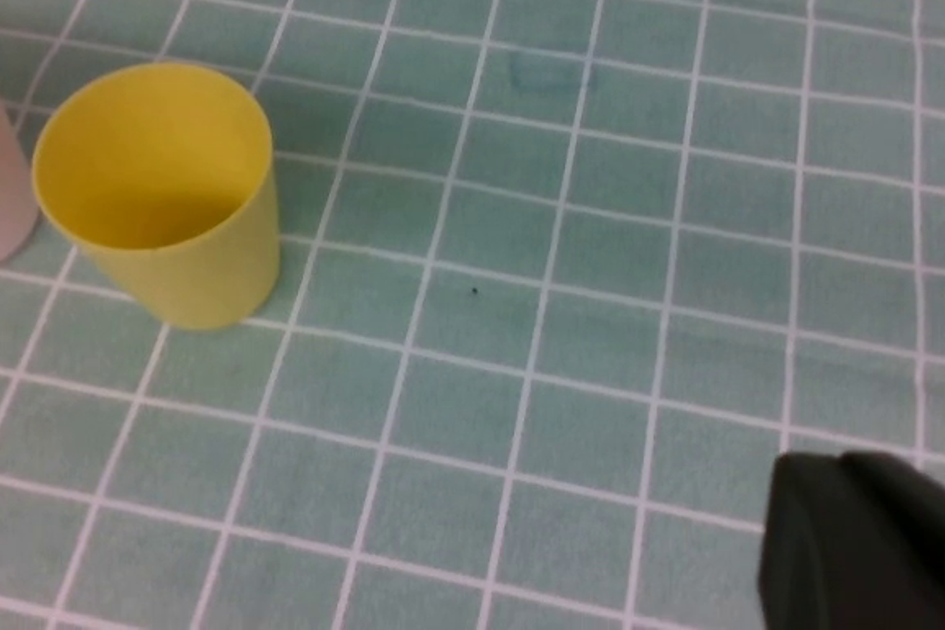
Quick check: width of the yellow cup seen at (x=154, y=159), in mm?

99

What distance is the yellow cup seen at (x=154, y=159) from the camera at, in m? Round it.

0.38

